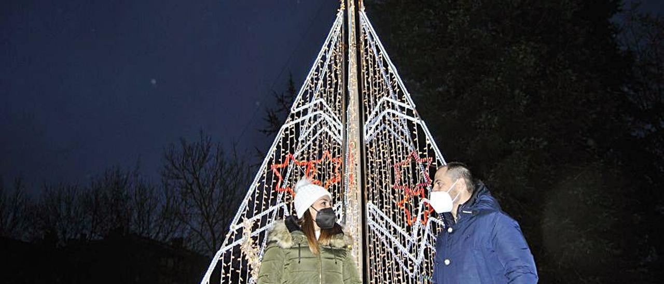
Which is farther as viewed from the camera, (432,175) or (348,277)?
(432,175)

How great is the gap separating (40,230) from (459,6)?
1781cm

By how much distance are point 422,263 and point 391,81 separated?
180 cm

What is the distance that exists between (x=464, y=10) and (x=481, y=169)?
2.76 m

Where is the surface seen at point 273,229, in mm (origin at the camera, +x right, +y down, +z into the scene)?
(-283, 422, 2461)

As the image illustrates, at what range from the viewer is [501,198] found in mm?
7766

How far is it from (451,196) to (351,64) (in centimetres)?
162

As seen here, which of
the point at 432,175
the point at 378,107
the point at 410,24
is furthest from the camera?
the point at 410,24

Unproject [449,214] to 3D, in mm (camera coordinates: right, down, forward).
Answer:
(545, 336, 2381)

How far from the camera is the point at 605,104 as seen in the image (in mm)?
8734

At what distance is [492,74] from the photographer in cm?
827

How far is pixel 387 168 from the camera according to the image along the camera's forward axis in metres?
4.26

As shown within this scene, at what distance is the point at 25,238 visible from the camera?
63.8ft

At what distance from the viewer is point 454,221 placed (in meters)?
2.35

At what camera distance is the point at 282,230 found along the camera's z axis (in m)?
2.42

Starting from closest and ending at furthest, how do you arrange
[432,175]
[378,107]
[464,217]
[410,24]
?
[464,217], [378,107], [432,175], [410,24]

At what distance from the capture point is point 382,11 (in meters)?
9.91

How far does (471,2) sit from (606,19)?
363cm

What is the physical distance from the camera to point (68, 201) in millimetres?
19578

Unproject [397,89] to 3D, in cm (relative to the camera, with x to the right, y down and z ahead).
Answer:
(55, -44, 428)

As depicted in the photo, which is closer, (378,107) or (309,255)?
(309,255)

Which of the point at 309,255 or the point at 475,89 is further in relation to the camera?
the point at 475,89

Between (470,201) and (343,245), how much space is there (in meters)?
0.66
